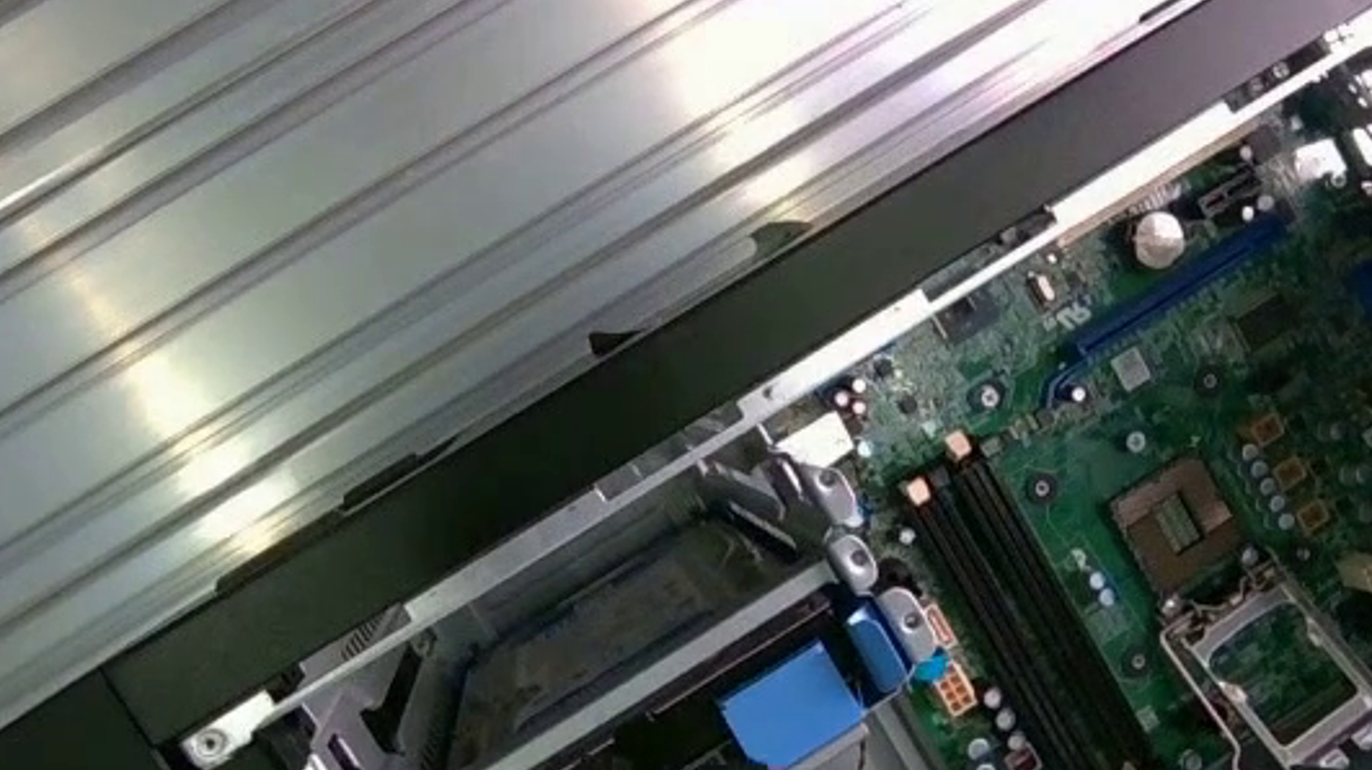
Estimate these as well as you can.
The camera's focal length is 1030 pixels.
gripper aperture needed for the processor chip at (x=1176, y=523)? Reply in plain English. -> The width of the processor chip at (x=1176, y=523) is 1.5 inches.
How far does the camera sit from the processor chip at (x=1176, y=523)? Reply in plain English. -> The depth of the processor chip at (x=1176, y=523) is 14.8 inches.
